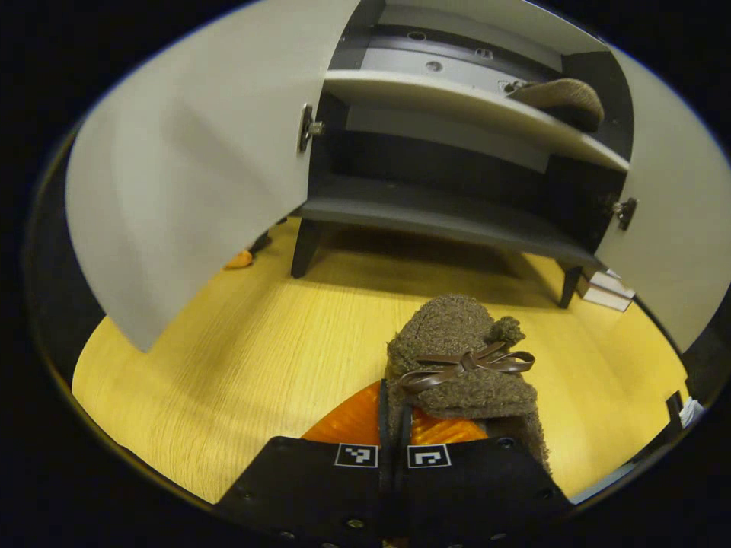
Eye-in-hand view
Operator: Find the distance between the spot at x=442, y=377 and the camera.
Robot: 0.106 m
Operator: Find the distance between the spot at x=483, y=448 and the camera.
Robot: 0.053 m
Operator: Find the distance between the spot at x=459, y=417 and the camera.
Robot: 0.086 m
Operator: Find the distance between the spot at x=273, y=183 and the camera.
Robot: 0.190 m
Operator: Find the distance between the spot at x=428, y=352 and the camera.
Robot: 0.135 m
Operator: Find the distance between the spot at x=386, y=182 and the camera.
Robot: 0.451 m
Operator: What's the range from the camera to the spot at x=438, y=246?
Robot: 0.454 m
